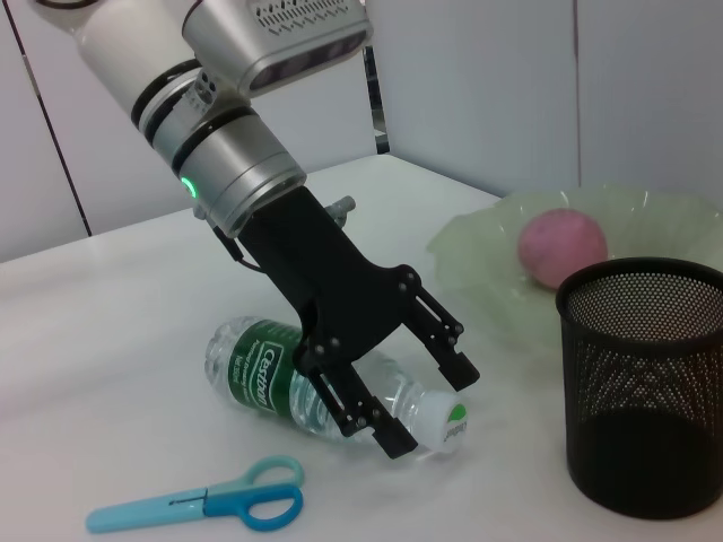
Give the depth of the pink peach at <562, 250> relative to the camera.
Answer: Approximately 514 millimeters
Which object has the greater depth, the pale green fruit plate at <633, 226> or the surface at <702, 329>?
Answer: The pale green fruit plate at <633, 226>
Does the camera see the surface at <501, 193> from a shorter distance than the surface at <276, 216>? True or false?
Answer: False
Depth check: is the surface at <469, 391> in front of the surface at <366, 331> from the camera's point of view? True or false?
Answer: False
